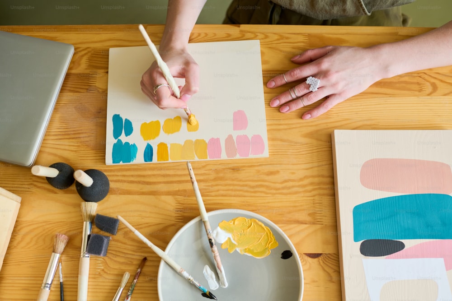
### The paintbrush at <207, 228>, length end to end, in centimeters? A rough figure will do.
23

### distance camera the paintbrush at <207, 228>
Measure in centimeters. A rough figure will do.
72

